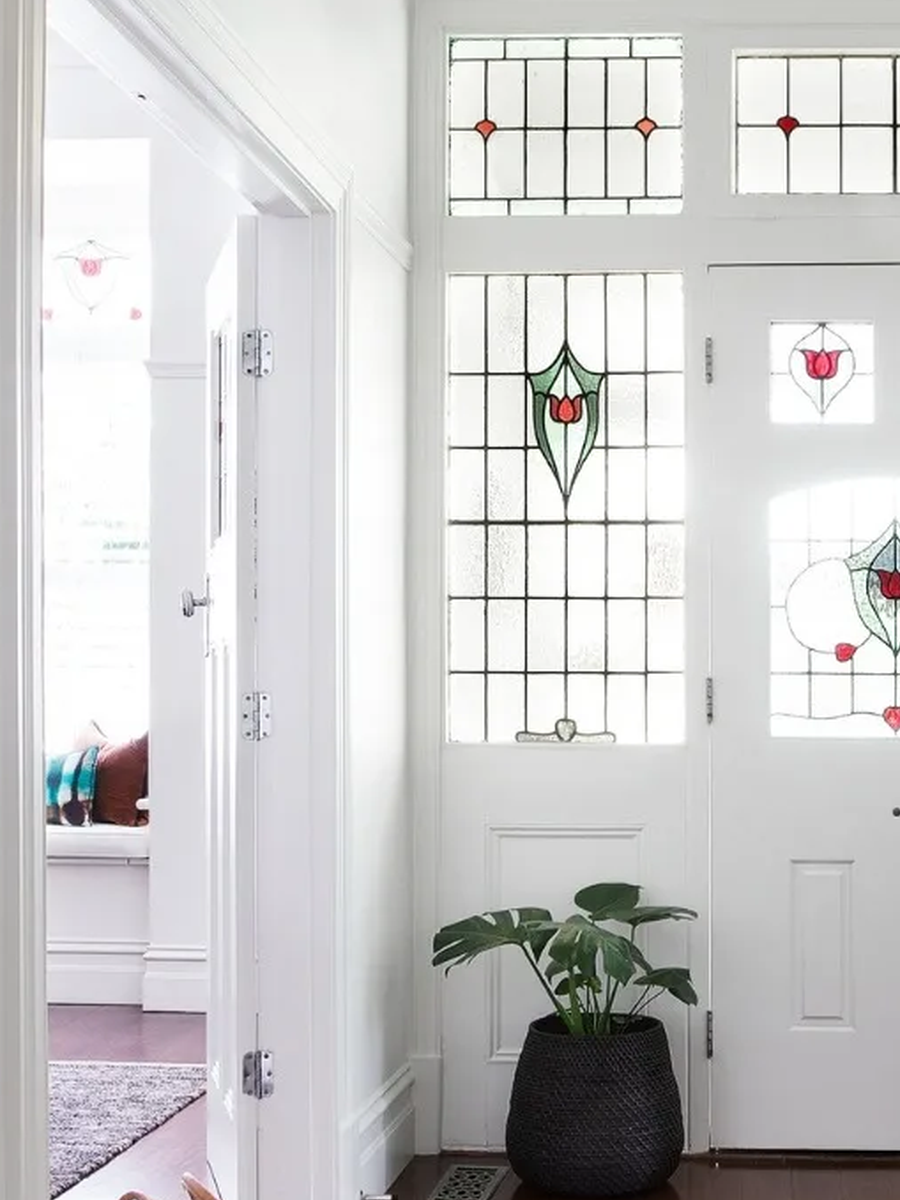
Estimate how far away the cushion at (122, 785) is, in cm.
644.1
